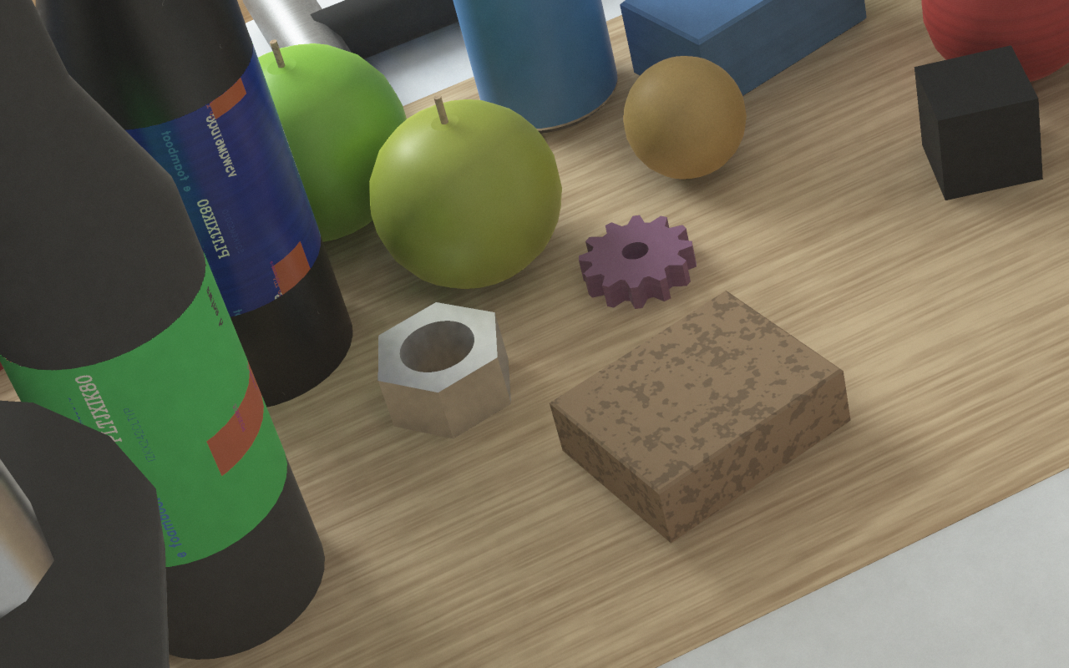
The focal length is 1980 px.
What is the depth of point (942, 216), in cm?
65.8
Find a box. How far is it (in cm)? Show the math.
Pixel: (701, 413)
Edges: (599, 480), (801, 342)
Size in the image = √((801 − 599)² + (480 − 342)²) = 245 px
True size ≈ 7.3 cm
Depth = focal length × true size ÷ size in the image = 1980 × 7.3 ÷ 245 = 59.0 cm
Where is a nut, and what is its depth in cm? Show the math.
Pixel: (453, 387)
Edges: (381, 388), (506, 352)
Size in the image = √((506 − 381)² + (388 − 352)²) = 130 px
True size ≈ 4.1 cm
Depth = focal length × true size ÷ size in the image = 1980 × 4.1 ÷ 130 = 62.4 cm
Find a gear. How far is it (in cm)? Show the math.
Pixel: (637, 261)
Edges: (583, 277), (692, 246)
Size in the image = √((692 − 583)² + (277 − 246)²) = 113 px
True size ≈ 3.8 cm
Depth = focal length × true size ÷ size in the image = 1980 × 3.8 ÷ 113 = 66.6 cm
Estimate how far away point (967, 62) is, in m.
0.663
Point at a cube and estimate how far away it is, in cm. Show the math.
Pixel: (979, 123)
Edges: (965, 55), (995, 189)
Size in the image = √((995 − 965)² + (189 − 55)²) = 137 px
True size ≈ 4.6 cm
Depth = focal length × true size ÷ size in the image = 1980 × 4.6 ÷ 137 = 66.5 cm
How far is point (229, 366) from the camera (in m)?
0.533
